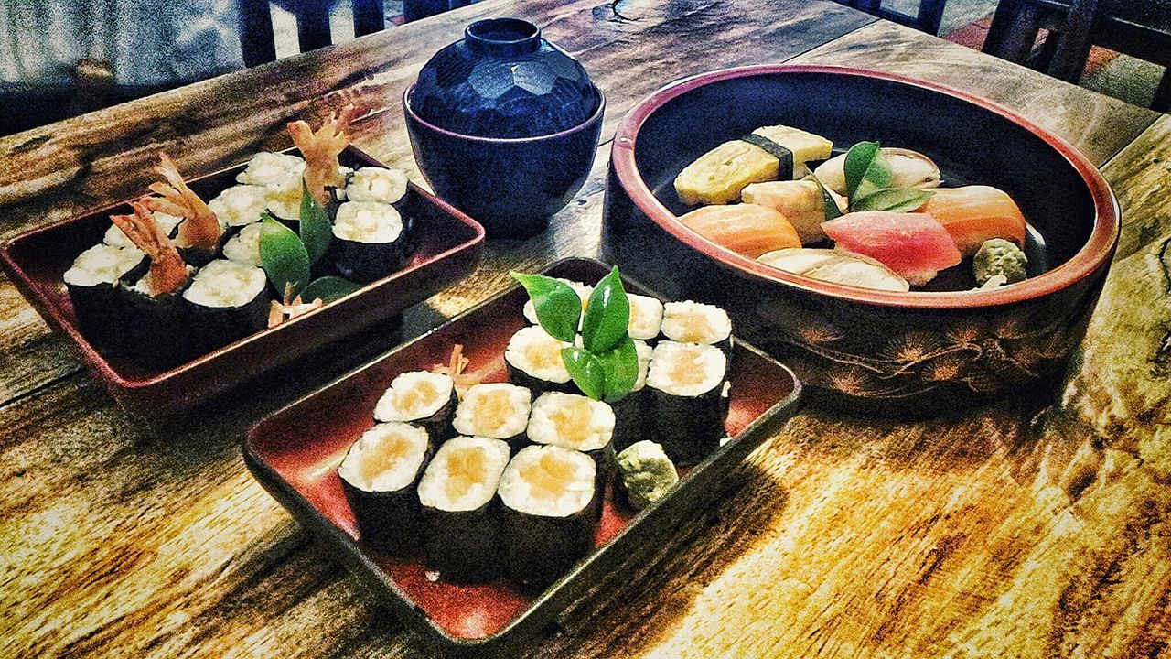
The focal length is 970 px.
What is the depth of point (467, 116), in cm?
45.6
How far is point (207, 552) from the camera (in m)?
0.35
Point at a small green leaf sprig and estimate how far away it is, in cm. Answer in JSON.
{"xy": [598, 332], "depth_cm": 36.2}
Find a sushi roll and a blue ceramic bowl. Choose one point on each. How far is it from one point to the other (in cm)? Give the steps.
Sushi roll: at (547, 513), depth ≈ 31.7 cm
Blue ceramic bowl: at (506, 171), depth ≈ 46.1 cm
Gap in the image plane ≈ 13.8 cm
Depth gap = 46.1 − 31.7 = 14.4 cm
Total distance = √(gap in the image plane² + depth gap²) = √(13.8² + 14.4²) = 19.9 cm
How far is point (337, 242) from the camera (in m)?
0.41
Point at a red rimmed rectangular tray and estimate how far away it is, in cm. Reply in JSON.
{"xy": [492, 606], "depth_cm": 32.6}
